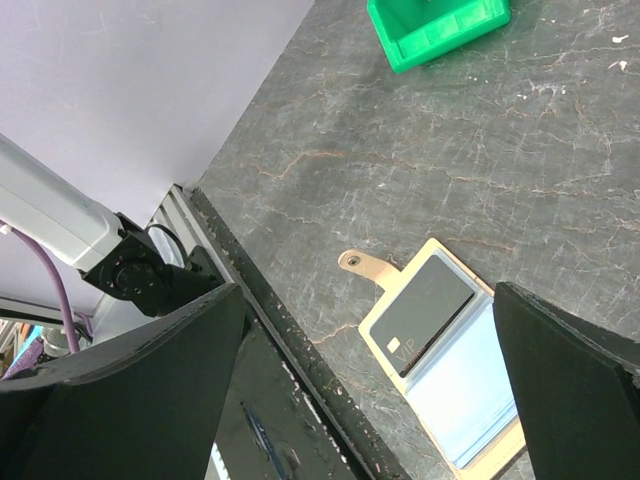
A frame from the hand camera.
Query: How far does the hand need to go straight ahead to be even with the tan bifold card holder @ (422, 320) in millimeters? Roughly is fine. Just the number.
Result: 81
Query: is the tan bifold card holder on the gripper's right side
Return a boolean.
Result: True
